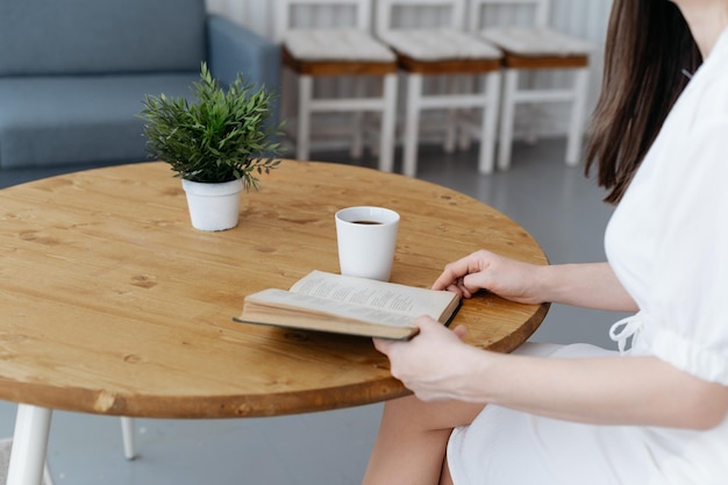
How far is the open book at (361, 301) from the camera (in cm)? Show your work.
Opposite edges: (246, 296), (448, 321)
Real span: about 23.7 cm
Apparent span = sqrt((448 - 246)^2 + (321 - 296)^2) = 204 px
Focal length: about 910 px
Depth = focal length * real span / apparent span = 910 * 23.7 / 204 = 105.7 cm
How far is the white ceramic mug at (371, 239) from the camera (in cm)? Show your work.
Opposite edges: (367, 206), (367, 279)
Real span: about 9.5 cm
Apparent span = 279 - 206 = 73 px
Depth = focal length * real span / apparent span = 910 * 9.5 / 73 = 118.4 cm
